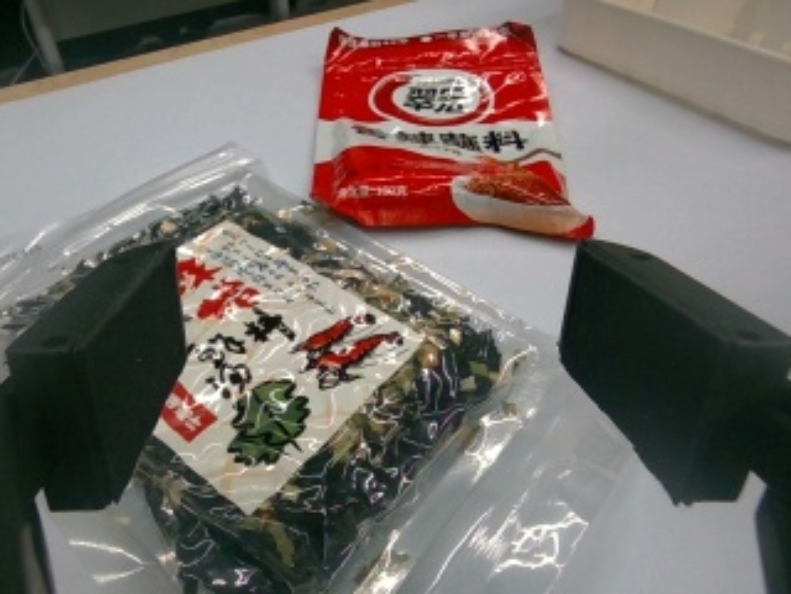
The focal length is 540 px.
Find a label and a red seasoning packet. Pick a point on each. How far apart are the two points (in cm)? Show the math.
Label: at (295, 350), depth ≈ 21.2 cm
Red seasoning packet: at (438, 149), depth ≈ 32.8 cm
Gap across the image ≈ 13.6 cm
Depth gap = 32.8 - 21.2 = 11.6 cm
Distance = √(gap across the image² + depth gap²) = √(13.6² + 11.6²) = 17.9 cm
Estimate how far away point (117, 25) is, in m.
1.609
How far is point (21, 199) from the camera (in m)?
0.301
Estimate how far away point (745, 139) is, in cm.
36.1
